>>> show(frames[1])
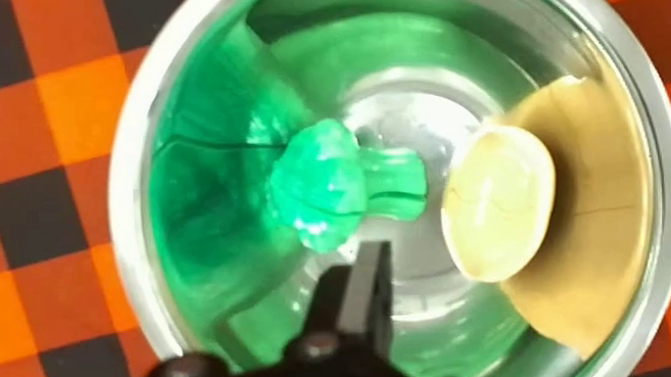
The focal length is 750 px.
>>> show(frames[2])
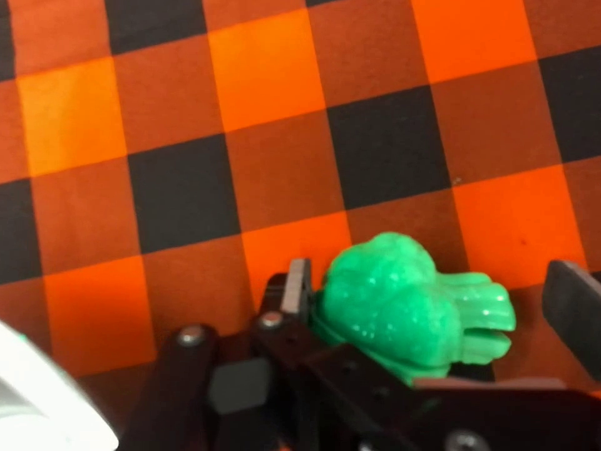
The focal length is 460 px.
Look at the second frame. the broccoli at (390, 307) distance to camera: 14.0 centimetres
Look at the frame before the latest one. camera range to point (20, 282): 38.8 centimetres
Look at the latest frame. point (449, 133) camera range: 17.7 centimetres
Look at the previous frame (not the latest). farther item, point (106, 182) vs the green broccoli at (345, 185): Point (106, 182)
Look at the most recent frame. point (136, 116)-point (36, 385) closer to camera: Point (36, 385)
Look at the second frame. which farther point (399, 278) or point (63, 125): Point (63, 125)
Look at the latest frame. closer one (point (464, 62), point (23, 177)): Point (464, 62)
